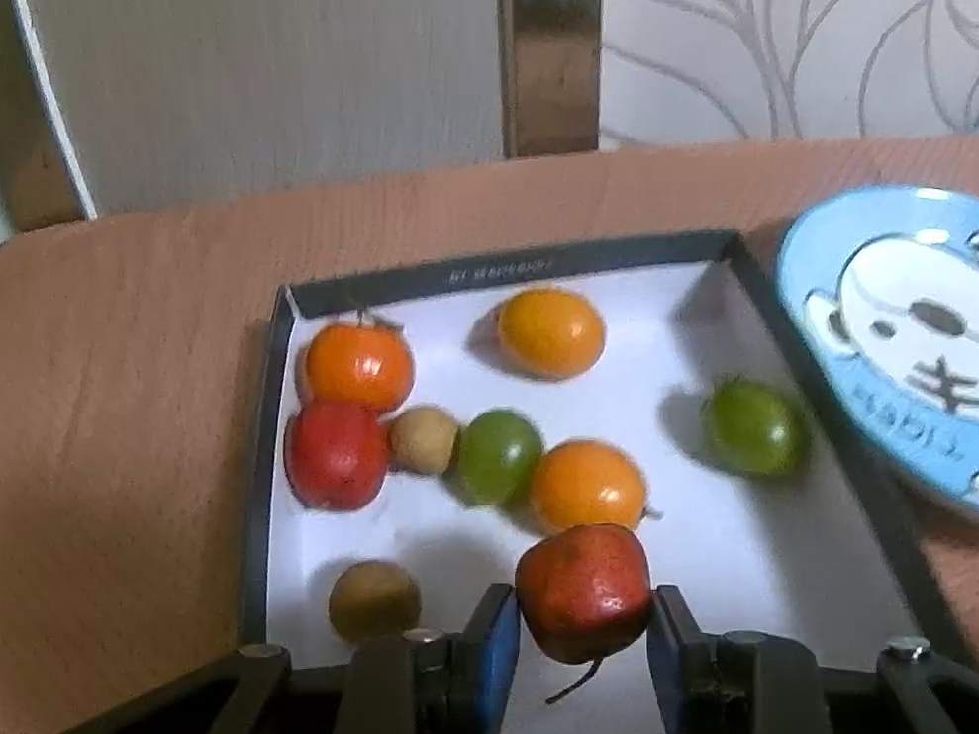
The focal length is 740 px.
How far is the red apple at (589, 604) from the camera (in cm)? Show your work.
Real size ≈ 2.5 cm
Edge pixels: (566, 530), (606, 657)
Size in the image = √((606 - 566)² + (657 - 530)²) = 133 px
Depth = focal length × real size / size in the image = 740 × 2.5 / 133 = 13.9 cm
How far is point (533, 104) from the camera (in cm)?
39.9
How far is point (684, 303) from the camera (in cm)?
27.8
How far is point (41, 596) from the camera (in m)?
0.198
